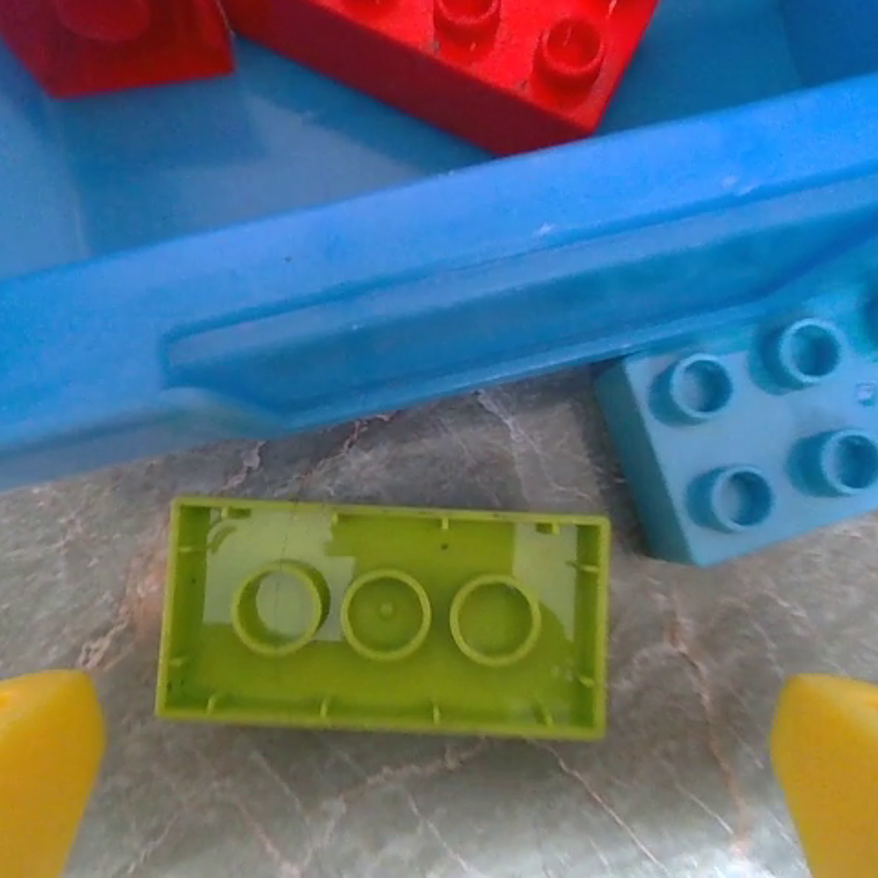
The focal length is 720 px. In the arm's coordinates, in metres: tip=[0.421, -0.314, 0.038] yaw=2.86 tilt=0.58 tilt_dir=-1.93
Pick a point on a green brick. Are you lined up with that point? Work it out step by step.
Green brick: at (317, 613)
Where the gripper would land: (430, 689)
Offset right in the picture ≈ -0.016 m
Offset up in the picture ≈ 0.011 m
Picture right, in the arm's axes = (cos(yaw), sin(yaw)) = (cos(2.86), sin(2.86)) = (-0.961, 0.278)
Picture up, in the arm's axes = (-sin(yaw), cos(yaw)) = (-0.278, -0.961)
Move = offset right × picture right + offset up × picture up = -0.016 × (-0.961, 0.278) + 0.011 × (-0.278, -0.961) = (0.012, -0.015) m
Target = tip + move = (0.421, -0.314) + (0.012, -0.015) = (0.433, -0.329) m
Length of the move = √(0.012² + (-0.015)²) = 0.019 m
Lined up (within 0.02 m)? 0.019 < 0.02, so yes
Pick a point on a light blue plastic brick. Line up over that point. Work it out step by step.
Light blue plastic brick: at (838, 406)
Where the gripper would land: (430, 689)
Offset right in the picture ≈ 0.059 m
Offset up in the picture ≈ 0.039 m
Picture right, in the arm's axes = (cos(yaw), sin(yaw)) = (cos(2.86), sin(2.86)) = (-0.961, 0.278)
Picture up, in the arm's axes = (-sin(yaw), cos(yaw)) = (-0.278, -0.961)
Move = offset right × picture right + offset up × picture up = 0.059 × (-0.961, 0.278) + 0.039 × (-0.278, -0.961) = (-0.068, -0.021) m
Target = tip + move = (0.421, -0.314) + (-0.068, -0.021) = (0.353, -0.335) m
Length of the move = √((-0.068)² + (-0.021)²) = 0.071 m
Lined up before moving (within 0.02 m)? 0.071 ≥ 0.02, so no
